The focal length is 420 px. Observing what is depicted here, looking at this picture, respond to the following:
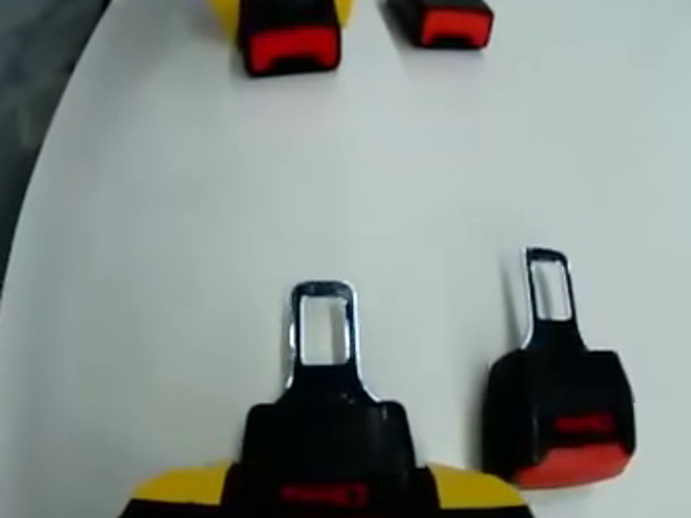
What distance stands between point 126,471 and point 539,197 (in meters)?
0.21

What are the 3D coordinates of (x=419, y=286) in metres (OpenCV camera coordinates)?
(0.028, 0.010, 0.157)

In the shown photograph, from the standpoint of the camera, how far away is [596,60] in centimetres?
25.6

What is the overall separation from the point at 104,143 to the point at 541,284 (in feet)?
0.70

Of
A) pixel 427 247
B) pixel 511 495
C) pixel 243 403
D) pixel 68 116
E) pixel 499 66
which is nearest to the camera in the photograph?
pixel 511 495

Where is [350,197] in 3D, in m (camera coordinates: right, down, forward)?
(0.002, -0.026, 0.173)

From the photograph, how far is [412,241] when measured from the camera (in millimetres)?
166

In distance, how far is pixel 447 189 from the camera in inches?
7.06

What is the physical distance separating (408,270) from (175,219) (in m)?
0.10

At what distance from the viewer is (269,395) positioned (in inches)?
5.27

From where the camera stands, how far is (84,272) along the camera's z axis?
0.15 m

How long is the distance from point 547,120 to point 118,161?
22.8cm

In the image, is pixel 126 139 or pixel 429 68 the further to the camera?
pixel 429 68

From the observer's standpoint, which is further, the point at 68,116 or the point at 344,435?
the point at 68,116

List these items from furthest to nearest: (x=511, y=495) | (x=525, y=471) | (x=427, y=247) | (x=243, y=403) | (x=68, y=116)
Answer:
(x=68, y=116) > (x=427, y=247) > (x=243, y=403) > (x=525, y=471) > (x=511, y=495)

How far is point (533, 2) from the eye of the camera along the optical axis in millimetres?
288

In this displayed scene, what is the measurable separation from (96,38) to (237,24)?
121mm

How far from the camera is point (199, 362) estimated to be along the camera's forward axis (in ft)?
0.45

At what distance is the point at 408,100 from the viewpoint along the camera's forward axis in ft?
0.67

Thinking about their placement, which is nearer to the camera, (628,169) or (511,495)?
(511,495)

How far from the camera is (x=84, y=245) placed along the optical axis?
0.507 feet

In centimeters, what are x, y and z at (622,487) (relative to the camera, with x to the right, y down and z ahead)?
(11.6, 8.9, 12.4)

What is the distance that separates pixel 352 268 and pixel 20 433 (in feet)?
0.48
